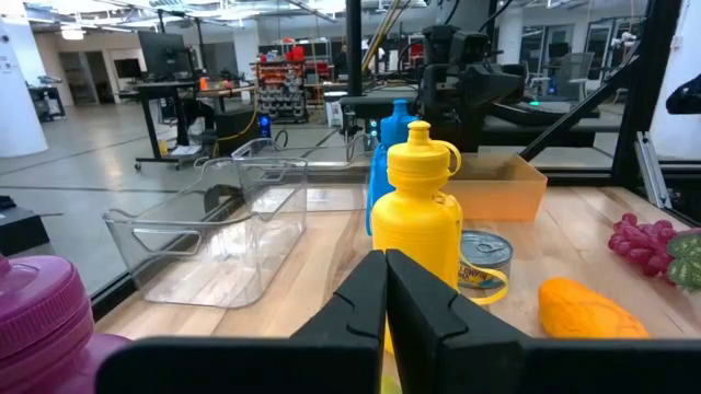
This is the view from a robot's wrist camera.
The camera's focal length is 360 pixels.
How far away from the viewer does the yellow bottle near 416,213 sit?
0.260 m
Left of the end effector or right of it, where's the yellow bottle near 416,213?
right
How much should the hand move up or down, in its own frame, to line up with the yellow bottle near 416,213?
0.043 m down
